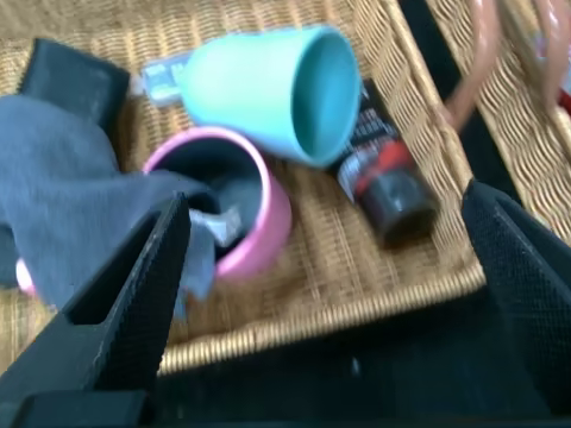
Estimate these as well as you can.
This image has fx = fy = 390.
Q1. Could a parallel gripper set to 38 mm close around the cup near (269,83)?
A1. no

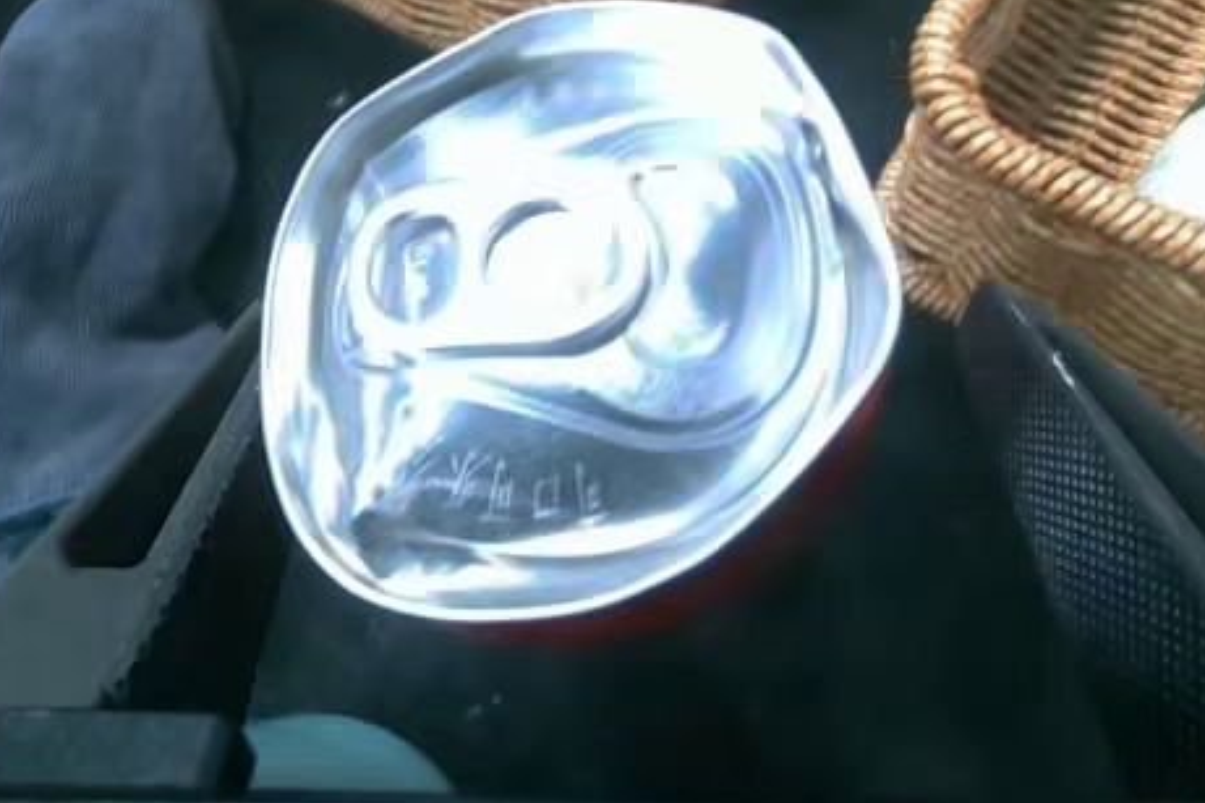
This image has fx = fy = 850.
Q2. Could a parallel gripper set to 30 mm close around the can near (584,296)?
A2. no

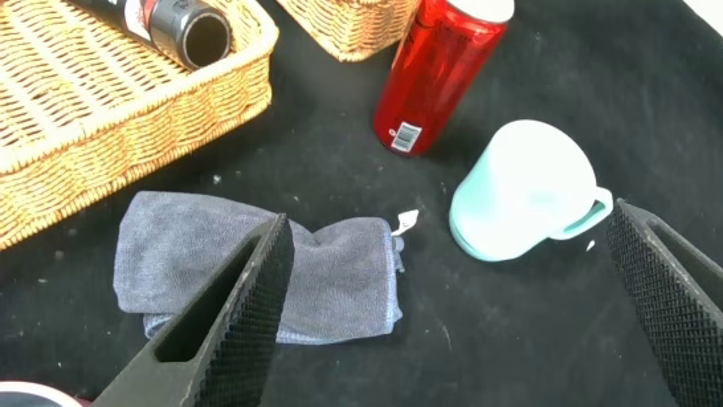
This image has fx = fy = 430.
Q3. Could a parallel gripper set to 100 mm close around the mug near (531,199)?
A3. yes

